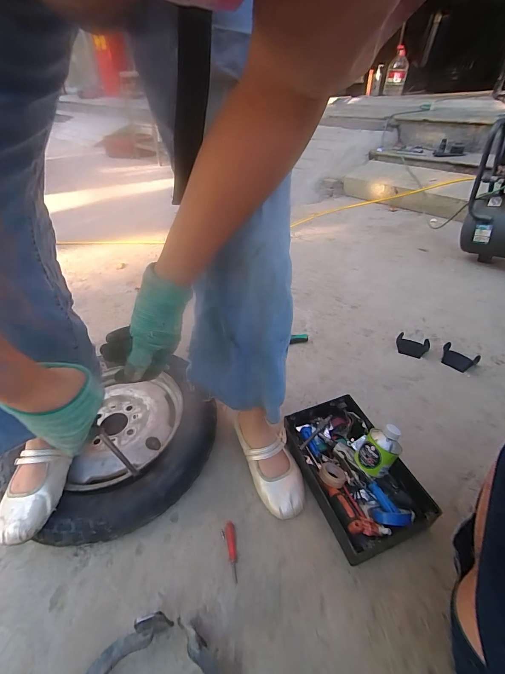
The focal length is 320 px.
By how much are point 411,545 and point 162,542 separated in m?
0.443

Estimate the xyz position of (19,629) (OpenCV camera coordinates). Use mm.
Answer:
(-360, 452, 495)

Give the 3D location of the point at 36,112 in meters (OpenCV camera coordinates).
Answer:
(-0.247, -0.257, 0.367)

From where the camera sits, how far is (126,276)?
55.88 inches

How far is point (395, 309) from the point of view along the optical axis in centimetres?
113.1

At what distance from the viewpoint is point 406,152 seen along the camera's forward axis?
6.460 ft

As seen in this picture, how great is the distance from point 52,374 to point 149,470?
0.370 m

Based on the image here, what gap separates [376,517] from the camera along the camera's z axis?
0.561m

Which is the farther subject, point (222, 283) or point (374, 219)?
point (374, 219)

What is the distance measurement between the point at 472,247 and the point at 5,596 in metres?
1.609

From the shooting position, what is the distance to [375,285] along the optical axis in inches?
48.25

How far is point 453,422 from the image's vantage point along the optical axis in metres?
0.742

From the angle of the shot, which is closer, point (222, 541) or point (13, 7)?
point (13, 7)

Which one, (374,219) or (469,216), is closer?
(469,216)

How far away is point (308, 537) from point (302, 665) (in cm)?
16.5

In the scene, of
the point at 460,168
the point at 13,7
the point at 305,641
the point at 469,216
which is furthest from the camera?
the point at 460,168

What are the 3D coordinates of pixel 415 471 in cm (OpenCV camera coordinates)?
(34.2, 28.2, 67.0)

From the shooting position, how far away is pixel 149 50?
364 mm

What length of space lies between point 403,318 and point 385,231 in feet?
2.518

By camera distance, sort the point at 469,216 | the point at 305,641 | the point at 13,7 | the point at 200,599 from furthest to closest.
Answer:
1. the point at 469,216
2. the point at 200,599
3. the point at 305,641
4. the point at 13,7

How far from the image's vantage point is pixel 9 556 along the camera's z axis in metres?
0.576

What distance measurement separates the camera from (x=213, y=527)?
60.4cm

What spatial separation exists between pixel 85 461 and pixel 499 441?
873 mm
